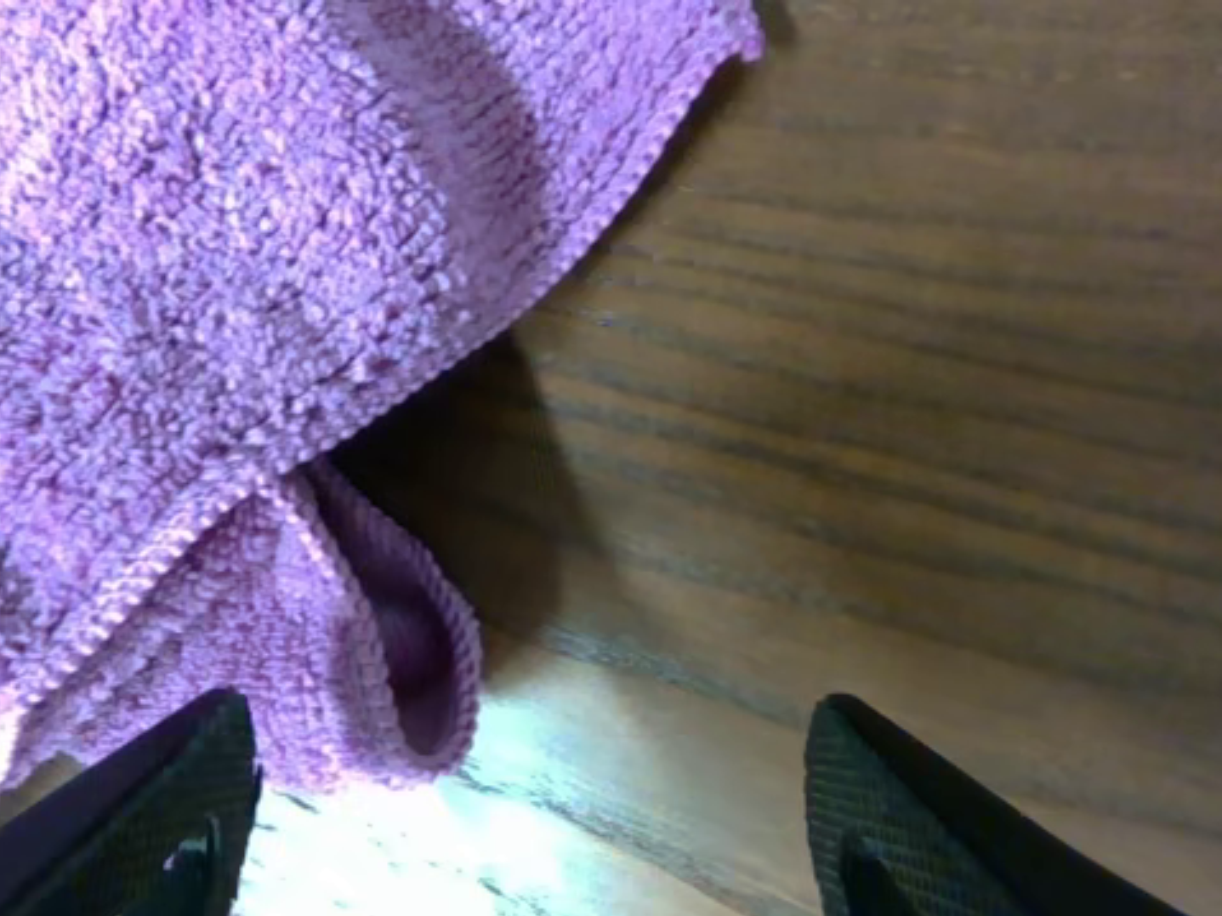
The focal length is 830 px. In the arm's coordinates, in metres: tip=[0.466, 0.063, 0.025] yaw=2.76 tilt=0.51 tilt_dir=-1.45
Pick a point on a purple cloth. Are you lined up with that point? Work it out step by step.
Purple cloth: at (131, 228)
Spot straight below the gripper: (584, 681)
Gap right in the image ≈ -0.052 m
Gap up in the image ≈ 0.064 m
Image right, in the arm's axes = (cos(yaw), sin(yaw)) = (cos(2.76), sin(2.76)) = (-0.928, 0.372)
Image up, in the arm's axes = (-sin(yaw), cos(yaw)) = (-0.372, -0.928)
Move = gap right × image right + gap up × image up = -0.052 × (-0.928, 0.372) + 0.064 × (-0.372, -0.928) = (0.024, -0.079) m
Goal = tip + move = (0.466, 0.063) + (0.024, -0.079) = (0.490, -0.016) m
Length of the move = √(0.024² + (-0.079)²) = 0.083 m
Lined up (within 0.02 m)? 0.083 ≥ 0.02, so no
